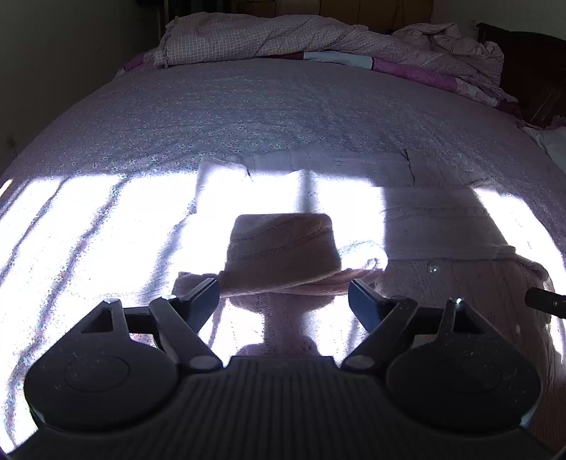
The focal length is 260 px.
Between the surface at (148, 225) and the folded sleeve near (283, 247), which is at greater depth?
The surface at (148, 225).
Between the surface at (439, 293) and the surface at (301, 93), which is at greater depth?
The surface at (301, 93).
Between the surface at (231, 65) and the surface at (316, 379), which is at greater depth?
The surface at (231, 65).
Please tell me the depth of the surface at (463, 74) as seen from the camera. (Unit: mm) No need to be exact.
909 mm.
Find the distance between the surface at (148, 64) and the camera. (Unit: mm) No need to be exact.
806 mm.
What's the straight distance from the surface at (231, 65) over to the folded sleeve near (283, 247), in mm? No need to be exact.
761 mm.
If you stretched a string from the surface at (148, 225) straight to the surface at (316, 379), how long would it be, in mm? No need to be exact.
246 mm.
Using depth, how far is the surface at (301, 93) from the surface at (439, 293), in mm? No need to be exact.
510 mm.
